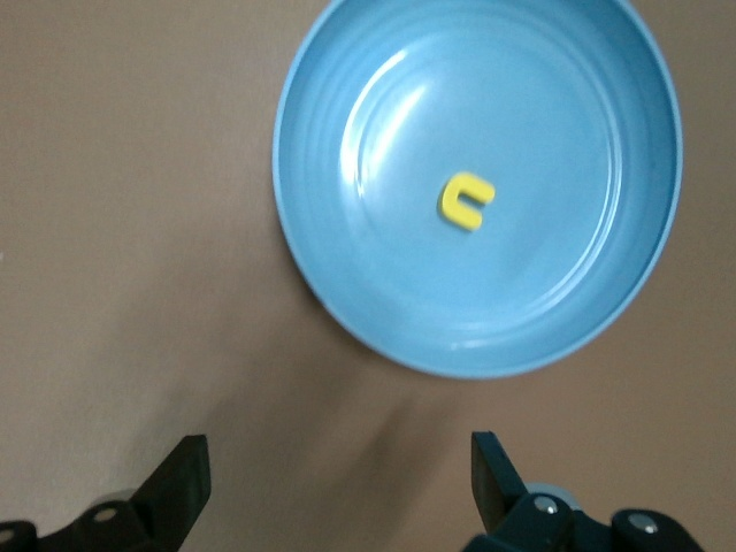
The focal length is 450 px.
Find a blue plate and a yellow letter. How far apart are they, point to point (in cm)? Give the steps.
Blue plate: at (344, 253), depth: about 21.2 cm
Yellow letter: at (452, 200), depth: about 21.5 cm
Offset in the image plane: about 5.8 cm
Depth offset = 21.5 - 21.2 = 0.3 cm
Straight-line distance = sqrt(offset in the image plane^2 + depth offset^2) = sqrt(5.8^2 + 0.3^2) = 5.8 cm
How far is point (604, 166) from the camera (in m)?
0.23
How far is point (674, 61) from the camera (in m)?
0.24
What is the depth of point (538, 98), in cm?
22.1
